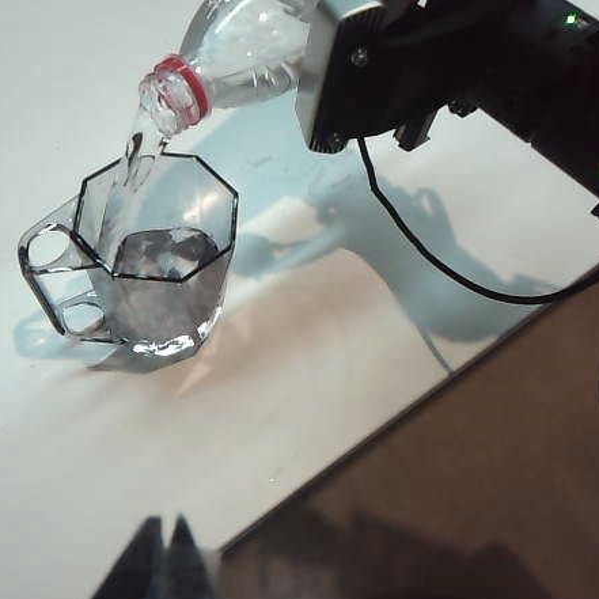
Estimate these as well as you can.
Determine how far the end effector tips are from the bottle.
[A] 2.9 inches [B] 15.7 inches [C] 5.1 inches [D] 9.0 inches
D
